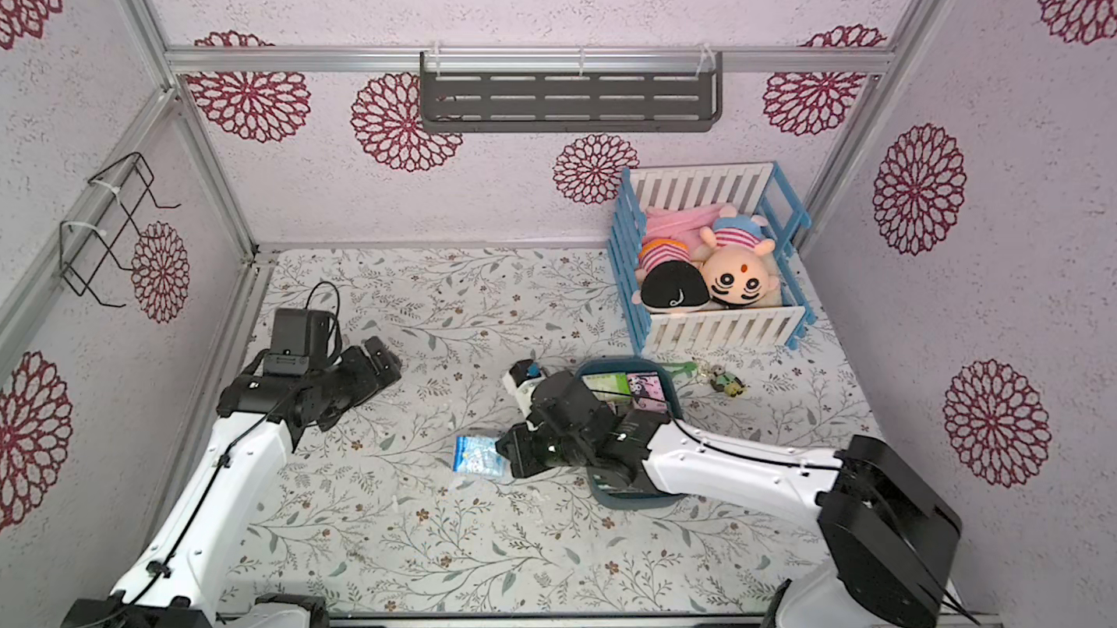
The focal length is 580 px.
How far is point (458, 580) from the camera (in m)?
0.821
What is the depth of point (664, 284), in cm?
102.7
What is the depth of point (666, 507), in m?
0.884
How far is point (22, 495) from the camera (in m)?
0.691
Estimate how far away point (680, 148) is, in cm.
111.6
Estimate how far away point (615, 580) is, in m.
0.821
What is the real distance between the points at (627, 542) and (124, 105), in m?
1.002
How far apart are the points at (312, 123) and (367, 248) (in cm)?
28.3
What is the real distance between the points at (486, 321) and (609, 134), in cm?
42.5
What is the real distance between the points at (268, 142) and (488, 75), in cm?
44.1
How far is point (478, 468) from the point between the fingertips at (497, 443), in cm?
4.5
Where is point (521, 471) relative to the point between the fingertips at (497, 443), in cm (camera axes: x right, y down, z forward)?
3.0, 0.9, -10.9
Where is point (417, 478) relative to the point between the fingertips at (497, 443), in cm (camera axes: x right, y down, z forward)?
-12.7, 7.3, 7.4
